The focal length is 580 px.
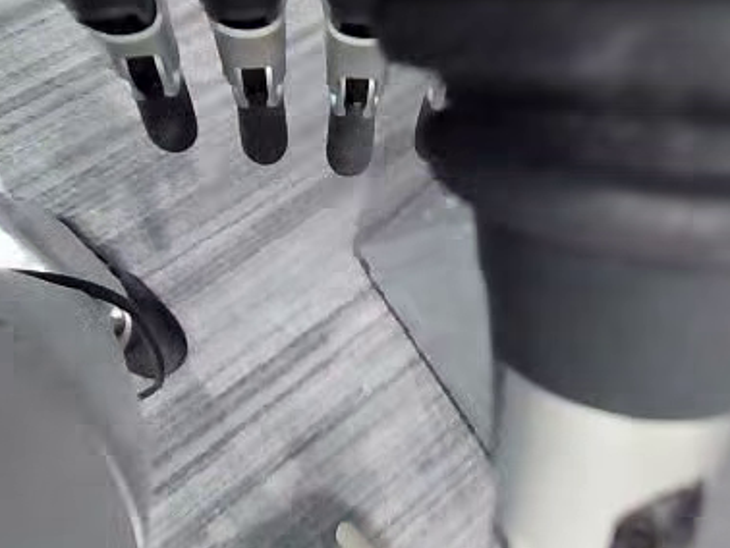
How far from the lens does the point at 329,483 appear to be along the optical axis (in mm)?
604

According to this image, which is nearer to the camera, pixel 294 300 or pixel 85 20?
pixel 85 20

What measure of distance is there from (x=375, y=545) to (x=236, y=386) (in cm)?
22.5

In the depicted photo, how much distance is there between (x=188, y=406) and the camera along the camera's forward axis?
21.90 inches

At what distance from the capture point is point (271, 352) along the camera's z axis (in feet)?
1.933

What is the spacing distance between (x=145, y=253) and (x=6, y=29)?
0.236m

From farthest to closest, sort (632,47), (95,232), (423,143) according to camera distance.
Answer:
(95,232) > (423,143) > (632,47)

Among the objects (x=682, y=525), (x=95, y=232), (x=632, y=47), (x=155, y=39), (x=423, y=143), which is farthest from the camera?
(x=95, y=232)

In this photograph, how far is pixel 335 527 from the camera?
1.983ft

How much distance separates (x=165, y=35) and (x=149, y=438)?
1.533 ft

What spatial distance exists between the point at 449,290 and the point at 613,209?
42.7 cm

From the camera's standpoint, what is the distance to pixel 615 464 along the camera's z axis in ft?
0.324

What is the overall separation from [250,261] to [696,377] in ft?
1.729

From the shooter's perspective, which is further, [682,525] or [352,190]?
[352,190]

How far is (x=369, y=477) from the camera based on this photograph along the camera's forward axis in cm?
62.1

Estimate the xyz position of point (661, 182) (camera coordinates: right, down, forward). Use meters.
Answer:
(0.034, -0.011, 0.068)

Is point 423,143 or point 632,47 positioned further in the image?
point 423,143

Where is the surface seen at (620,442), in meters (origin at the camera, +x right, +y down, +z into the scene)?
(0.040, 0.027, 0.096)

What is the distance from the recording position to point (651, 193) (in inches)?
2.72

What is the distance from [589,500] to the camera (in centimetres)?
10.5

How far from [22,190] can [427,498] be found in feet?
1.677

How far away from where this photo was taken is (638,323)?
8.1 centimetres

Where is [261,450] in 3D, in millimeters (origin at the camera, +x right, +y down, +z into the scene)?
(-105, 176, 581)
